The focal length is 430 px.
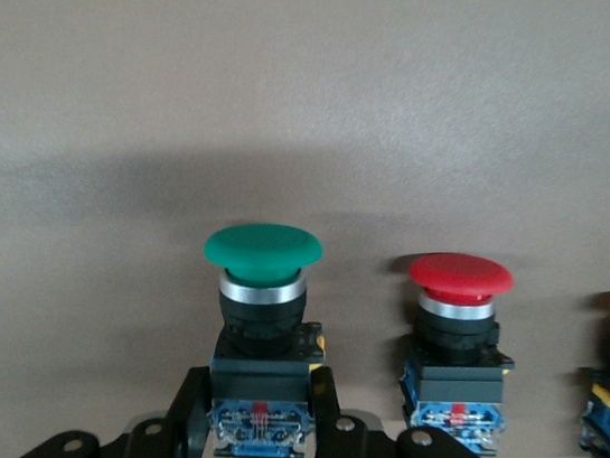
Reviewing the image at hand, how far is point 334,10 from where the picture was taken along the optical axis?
171 mm

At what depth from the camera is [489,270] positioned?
0.551 feet

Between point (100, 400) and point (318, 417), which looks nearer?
point (318, 417)

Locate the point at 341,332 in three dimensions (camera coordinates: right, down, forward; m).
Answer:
(0.016, 0.046, 0.194)

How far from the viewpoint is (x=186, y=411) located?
12.6 centimetres

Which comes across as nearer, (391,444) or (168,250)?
(391,444)

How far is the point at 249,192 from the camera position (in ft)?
0.60

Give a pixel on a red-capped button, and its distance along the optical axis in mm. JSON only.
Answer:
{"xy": [459, 279], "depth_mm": 162}

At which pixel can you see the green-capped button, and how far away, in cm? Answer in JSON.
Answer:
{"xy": [264, 249], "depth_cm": 14.5}

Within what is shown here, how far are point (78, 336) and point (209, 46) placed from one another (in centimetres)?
14.3

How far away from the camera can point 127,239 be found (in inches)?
7.44

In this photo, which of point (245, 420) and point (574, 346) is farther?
point (574, 346)

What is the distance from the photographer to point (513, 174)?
0.592 feet

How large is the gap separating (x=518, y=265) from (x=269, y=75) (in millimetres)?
132

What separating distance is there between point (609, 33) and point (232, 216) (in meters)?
0.17

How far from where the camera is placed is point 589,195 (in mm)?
181

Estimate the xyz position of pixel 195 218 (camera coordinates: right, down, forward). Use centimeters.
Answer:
(-4.8, -0.4, 18.7)

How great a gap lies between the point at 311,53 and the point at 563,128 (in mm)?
106

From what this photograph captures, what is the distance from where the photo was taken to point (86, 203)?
0.19m
